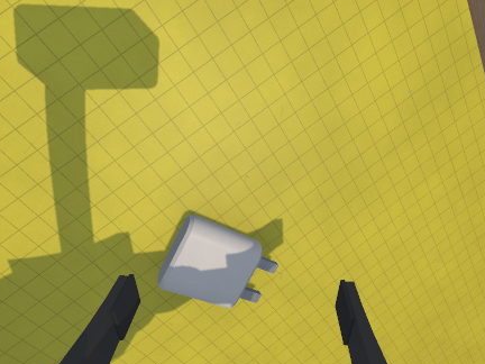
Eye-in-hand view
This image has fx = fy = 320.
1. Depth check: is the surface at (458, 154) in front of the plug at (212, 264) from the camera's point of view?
no
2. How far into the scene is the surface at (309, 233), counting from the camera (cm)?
20.2 cm
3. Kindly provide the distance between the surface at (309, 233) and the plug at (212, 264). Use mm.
68 mm
